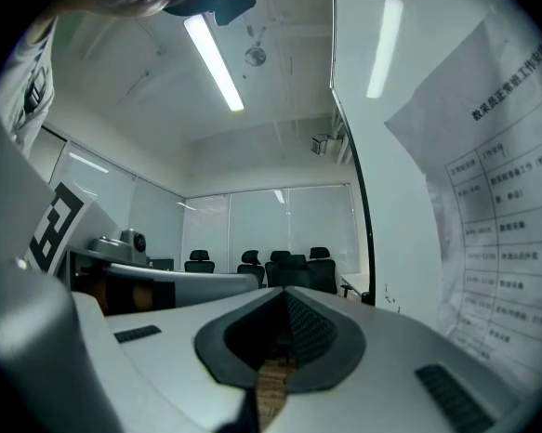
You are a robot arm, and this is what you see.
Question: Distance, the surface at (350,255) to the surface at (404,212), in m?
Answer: roughly 2.292 m

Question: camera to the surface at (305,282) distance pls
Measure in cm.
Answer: I'd estimate 140.2 cm.

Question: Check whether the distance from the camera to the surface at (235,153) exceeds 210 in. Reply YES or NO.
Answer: NO

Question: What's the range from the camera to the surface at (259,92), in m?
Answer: I'd estimate 1.824 m.

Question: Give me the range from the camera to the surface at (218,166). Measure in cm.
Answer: It's roughly 287.6 cm from the lens.

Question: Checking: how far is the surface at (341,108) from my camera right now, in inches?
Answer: I'd estimate 11.2 in.

